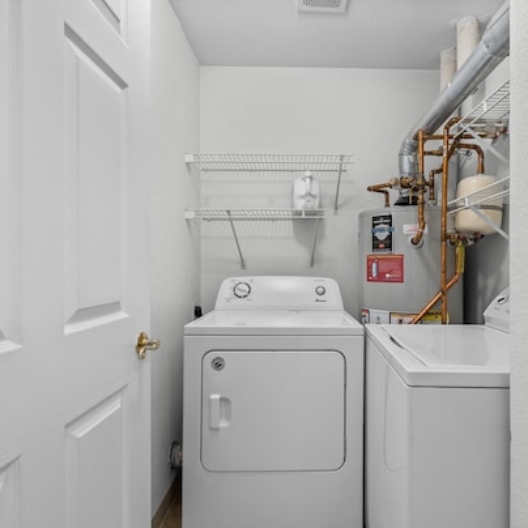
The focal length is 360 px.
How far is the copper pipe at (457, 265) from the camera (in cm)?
196.7
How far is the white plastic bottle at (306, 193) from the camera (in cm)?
228.3
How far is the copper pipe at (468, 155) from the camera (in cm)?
184.9
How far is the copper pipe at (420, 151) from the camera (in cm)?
196.8
